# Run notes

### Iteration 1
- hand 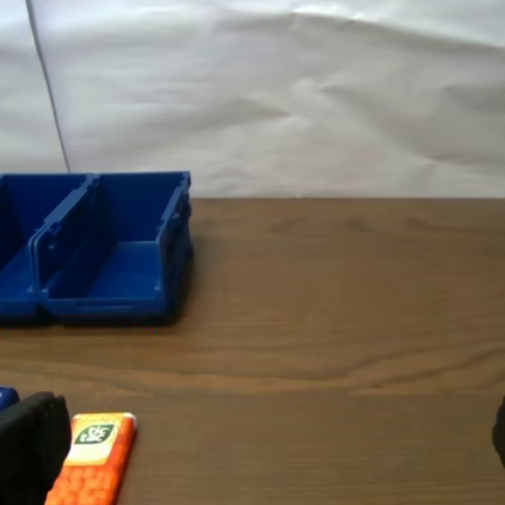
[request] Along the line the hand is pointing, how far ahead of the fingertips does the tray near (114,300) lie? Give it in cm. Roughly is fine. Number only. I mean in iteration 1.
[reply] 23
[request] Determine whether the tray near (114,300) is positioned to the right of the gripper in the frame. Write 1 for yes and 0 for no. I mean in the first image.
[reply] 0

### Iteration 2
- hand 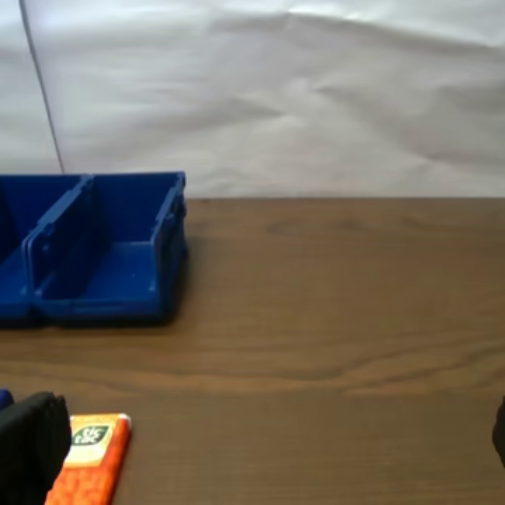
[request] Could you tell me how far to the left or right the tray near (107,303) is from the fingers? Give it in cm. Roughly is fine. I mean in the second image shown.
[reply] left: 15

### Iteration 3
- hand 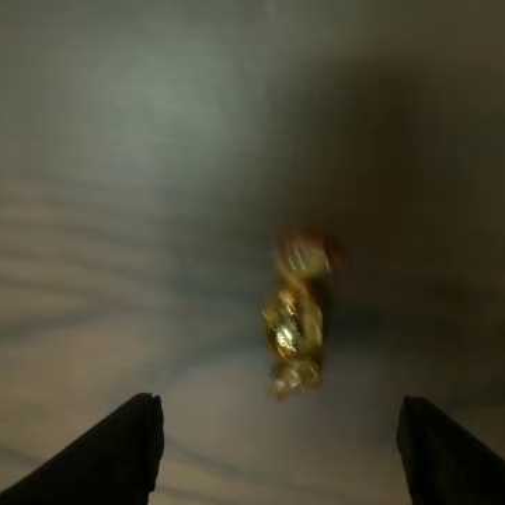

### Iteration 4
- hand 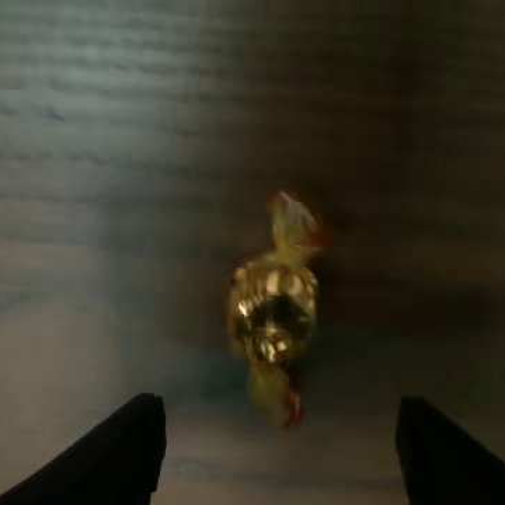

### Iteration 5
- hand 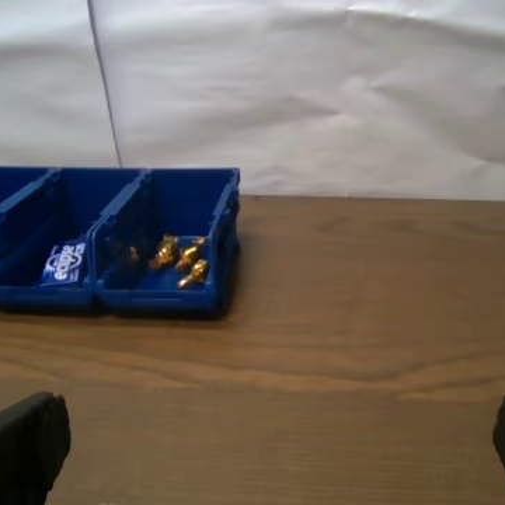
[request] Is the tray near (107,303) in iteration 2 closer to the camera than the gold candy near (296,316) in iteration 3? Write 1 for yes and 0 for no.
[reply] 0
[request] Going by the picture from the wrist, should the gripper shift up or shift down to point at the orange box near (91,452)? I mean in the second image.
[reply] down
